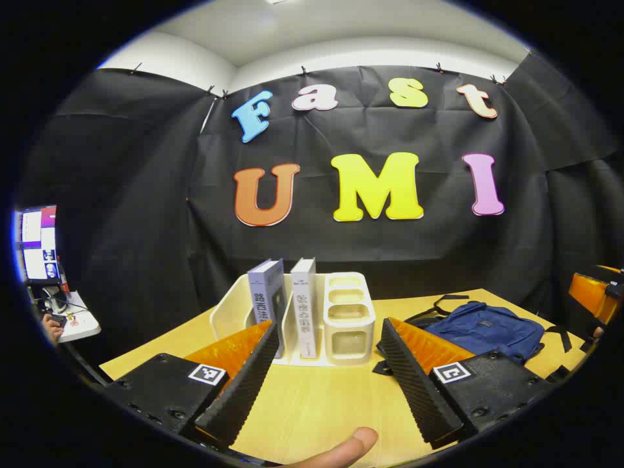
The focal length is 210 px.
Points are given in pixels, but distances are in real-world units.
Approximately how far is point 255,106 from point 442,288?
1318mm

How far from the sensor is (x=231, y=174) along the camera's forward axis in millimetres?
853

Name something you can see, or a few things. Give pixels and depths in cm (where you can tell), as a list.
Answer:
- screen (38, 240)
- schoolbag (483, 328): 30.7 cm
- bookshelf (344, 318): 38.8 cm
- table (318, 406)
- white book (303, 305): 37.6 cm
- grey book (266, 296): 36.9 cm

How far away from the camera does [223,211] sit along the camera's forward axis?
0.84 m

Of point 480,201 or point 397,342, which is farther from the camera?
point 480,201

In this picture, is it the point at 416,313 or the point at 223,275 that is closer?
the point at 416,313

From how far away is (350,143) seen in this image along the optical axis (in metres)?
0.75

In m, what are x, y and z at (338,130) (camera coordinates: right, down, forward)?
(0.101, -0.491, 0.759)

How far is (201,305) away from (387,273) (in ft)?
2.90

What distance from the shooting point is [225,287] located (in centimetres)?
86.7

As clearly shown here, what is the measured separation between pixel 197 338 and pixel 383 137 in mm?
1028

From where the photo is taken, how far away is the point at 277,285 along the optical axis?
1.494 feet

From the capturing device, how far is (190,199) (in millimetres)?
845

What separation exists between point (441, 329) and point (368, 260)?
0.40 m

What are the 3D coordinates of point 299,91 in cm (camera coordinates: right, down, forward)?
(-8.6, -82.7, 81.1)

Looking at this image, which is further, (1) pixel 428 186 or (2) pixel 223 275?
(2) pixel 223 275

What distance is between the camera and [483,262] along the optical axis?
23.97 inches

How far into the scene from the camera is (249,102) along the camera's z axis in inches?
33.92
